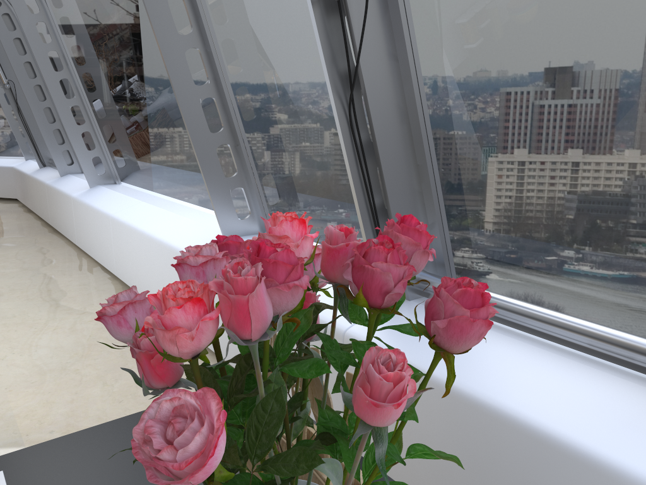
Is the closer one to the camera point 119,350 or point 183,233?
point 119,350

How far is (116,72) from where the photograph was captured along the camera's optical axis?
4963 millimetres

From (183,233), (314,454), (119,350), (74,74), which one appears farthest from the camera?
(74,74)

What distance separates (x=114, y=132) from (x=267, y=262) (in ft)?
19.3

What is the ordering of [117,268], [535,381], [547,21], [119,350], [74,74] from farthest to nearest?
[74,74], [117,268], [119,350], [535,381], [547,21]

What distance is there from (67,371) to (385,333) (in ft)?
7.27

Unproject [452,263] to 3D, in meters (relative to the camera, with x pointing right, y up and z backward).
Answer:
(0.56, -0.09, -2.45)

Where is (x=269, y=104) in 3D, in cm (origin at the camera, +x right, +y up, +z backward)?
(-30, 77, -311)

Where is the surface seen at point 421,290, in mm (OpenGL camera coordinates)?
(432, -210, -2466)

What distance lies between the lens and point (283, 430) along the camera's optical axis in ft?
1.89

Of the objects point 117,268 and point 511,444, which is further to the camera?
point 117,268

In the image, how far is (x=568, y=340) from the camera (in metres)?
1.91

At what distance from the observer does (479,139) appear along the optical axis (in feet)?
6.69

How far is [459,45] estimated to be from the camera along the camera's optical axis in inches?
76.3

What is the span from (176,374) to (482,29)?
1.69 meters

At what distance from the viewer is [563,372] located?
1809 millimetres

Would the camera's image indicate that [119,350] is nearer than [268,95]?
No

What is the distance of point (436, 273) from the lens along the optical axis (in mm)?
2513

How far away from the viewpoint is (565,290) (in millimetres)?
2019

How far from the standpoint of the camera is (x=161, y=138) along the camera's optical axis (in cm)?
475

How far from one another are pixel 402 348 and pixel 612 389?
2.42 feet

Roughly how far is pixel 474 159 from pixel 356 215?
0.90m

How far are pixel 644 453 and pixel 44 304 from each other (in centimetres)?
448
